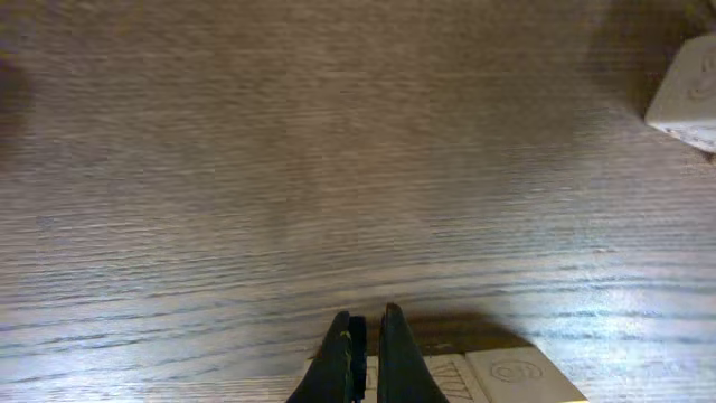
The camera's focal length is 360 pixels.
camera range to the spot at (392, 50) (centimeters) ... 12.3
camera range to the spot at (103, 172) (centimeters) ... 12.5
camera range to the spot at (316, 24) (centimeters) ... 12.1
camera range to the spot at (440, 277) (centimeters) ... 13.5
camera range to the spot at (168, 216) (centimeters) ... 12.8
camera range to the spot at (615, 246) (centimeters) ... 13.7
